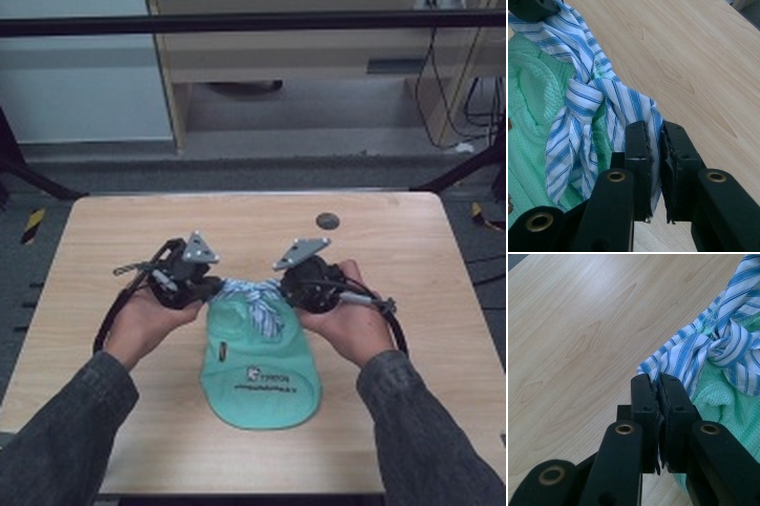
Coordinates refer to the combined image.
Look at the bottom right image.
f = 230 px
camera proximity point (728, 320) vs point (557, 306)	Point (728, 320).
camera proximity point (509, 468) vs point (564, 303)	Point (509, 468).
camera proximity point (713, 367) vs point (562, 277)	Point (713, 367).
